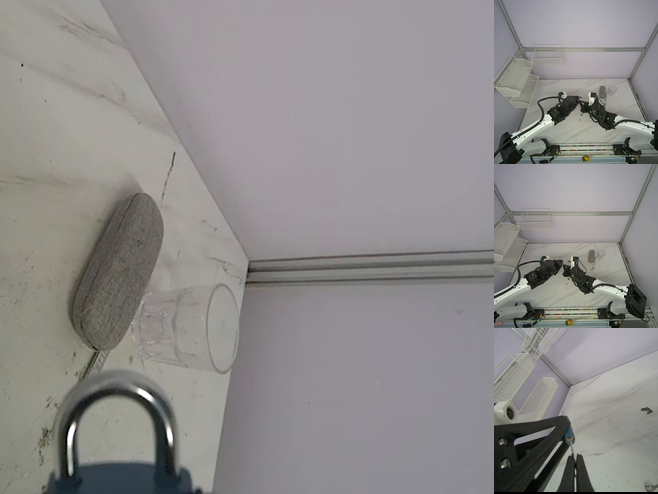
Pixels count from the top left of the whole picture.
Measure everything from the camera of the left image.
Does the surface at (238, 226) appear deeper in the image than the surface at (325, 111)? True or false?
Answer:
True.
What is the distance between the camera and the surface at (446, 112)? Measure in cm.
Answer:
Roughly 64 centimeters.
Guess how far the surface at (379, 414) is from the lens. Measure in cm.
Answer:
Roughly 78 centimeters.
Give the depth of the surface at (165, 244) relative to the camera. Measure in cm.
Answer:
Roughly 63 centimeters.
Measure the surface at (486, 91) to the surface at (379, 414), straight line. Measure in cm.
Answer:
Roughly 40 centimeters.
